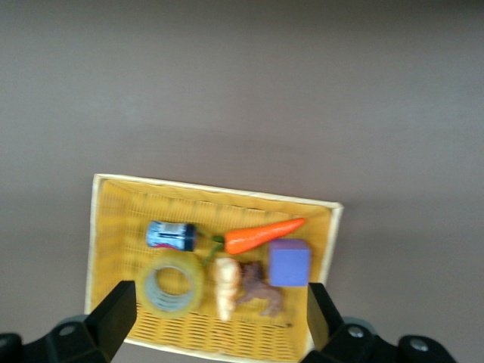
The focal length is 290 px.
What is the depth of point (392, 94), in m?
0.498
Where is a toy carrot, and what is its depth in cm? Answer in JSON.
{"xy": [239, 241], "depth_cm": 49.3}
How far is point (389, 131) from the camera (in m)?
0.505
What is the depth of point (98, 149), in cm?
52.3
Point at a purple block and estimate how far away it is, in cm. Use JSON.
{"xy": [290, 253], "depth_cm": 46.7}
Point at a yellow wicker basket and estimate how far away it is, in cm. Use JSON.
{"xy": [126, 202], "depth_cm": 52.1}
